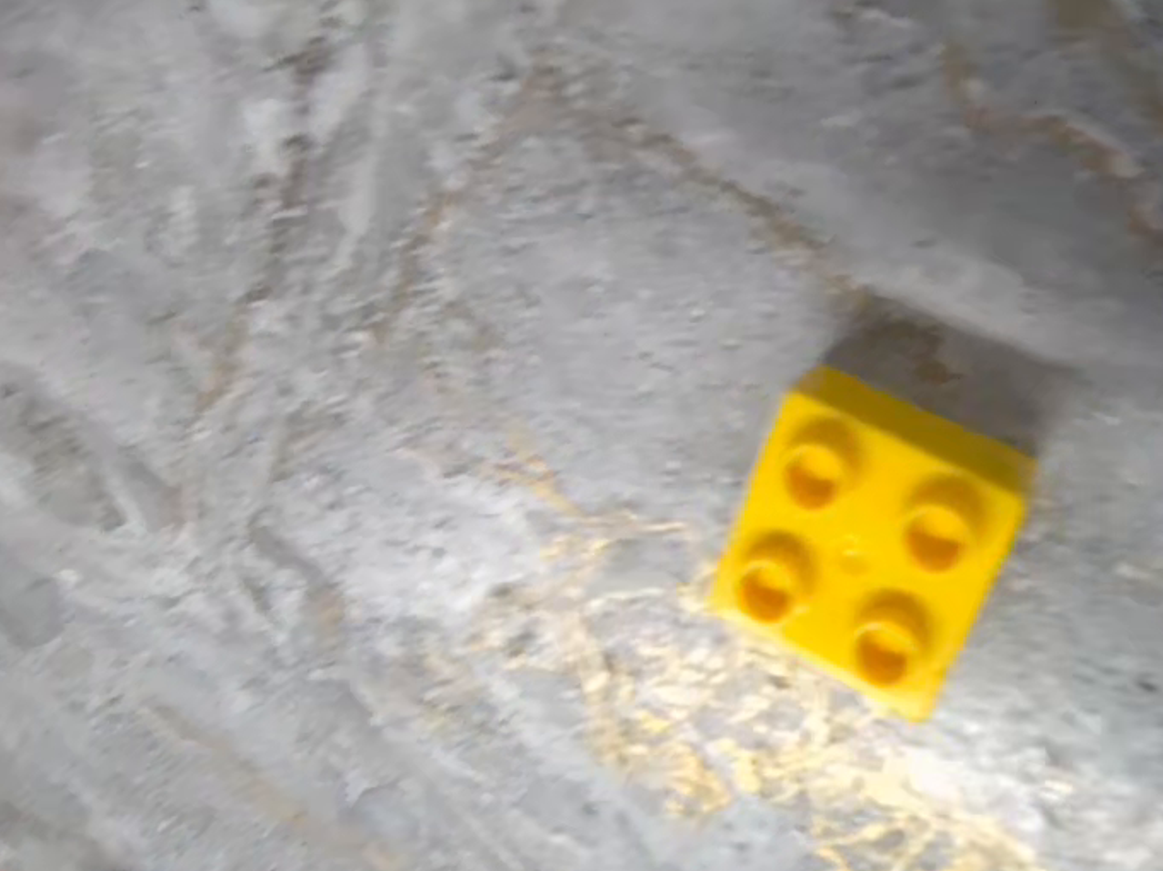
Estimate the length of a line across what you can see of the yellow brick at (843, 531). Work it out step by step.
True size ≈ 3.1 cm
Edges: (749, 490), (986, 594)
Apparent size = sqrt((986 - 749)^2 + (594 - 490)^2) = 259 px
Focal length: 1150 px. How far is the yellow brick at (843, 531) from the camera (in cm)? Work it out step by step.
Depth = focal length * true size / apparent size = 1150 * 3.1 / 259 = 13.8 cm
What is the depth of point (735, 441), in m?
0.173
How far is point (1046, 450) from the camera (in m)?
0.154
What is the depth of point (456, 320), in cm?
19.1
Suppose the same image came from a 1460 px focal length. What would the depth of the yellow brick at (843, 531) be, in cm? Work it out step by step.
Depth = focal length * true size / apparent size = 1460 * 3.1 / 259 = 17.5 cm
